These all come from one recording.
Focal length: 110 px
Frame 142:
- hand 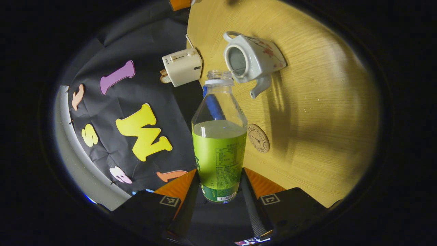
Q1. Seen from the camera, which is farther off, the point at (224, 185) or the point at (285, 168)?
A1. point at (285, 168)

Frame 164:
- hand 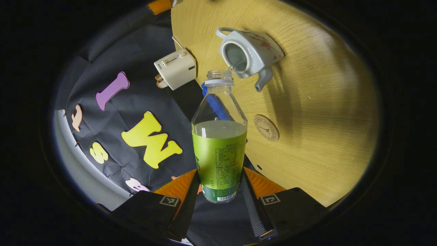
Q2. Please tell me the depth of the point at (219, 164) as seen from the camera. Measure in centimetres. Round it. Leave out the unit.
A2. 10

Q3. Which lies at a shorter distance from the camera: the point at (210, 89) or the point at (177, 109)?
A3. point at (210, 89)

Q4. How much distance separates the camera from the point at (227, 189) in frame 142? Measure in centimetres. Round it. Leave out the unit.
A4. 11

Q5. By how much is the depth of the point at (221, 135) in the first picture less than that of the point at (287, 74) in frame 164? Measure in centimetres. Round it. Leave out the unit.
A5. 3

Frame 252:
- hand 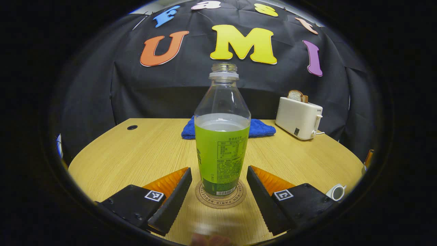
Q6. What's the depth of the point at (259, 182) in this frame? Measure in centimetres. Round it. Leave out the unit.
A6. 10

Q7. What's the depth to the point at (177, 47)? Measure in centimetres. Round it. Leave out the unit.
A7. 37

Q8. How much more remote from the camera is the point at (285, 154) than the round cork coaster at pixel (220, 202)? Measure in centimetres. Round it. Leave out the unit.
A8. 12

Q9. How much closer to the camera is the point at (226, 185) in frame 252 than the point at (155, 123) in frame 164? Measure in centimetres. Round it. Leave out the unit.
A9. 41

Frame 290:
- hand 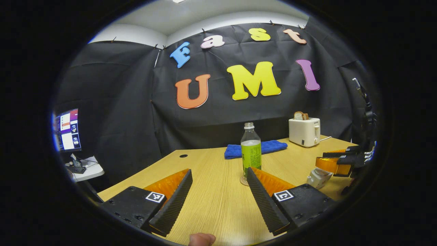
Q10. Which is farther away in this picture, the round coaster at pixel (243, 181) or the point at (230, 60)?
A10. point at (230, 60)

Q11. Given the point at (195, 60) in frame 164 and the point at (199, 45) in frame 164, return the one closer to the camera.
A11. point at (199, 45) in frame 164

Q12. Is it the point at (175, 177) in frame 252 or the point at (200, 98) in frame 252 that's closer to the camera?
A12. point at (175, 177) in frame 252

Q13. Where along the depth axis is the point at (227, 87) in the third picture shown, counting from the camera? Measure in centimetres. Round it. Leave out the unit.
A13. 10

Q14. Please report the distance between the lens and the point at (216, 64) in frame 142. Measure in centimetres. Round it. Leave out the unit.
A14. 28

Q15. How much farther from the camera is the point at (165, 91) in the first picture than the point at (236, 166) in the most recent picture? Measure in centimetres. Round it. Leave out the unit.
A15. 12

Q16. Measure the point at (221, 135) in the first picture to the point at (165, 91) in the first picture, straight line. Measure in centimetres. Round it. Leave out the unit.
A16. 56

